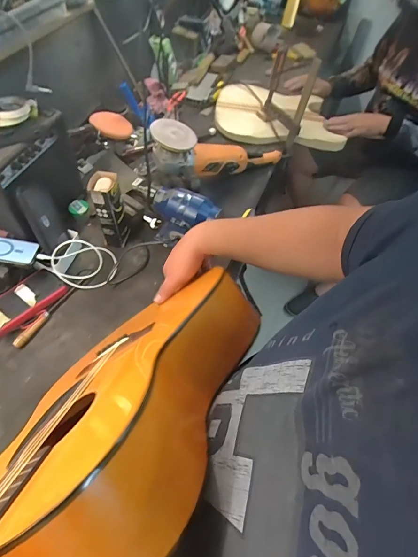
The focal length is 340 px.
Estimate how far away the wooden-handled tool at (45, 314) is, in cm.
77.2
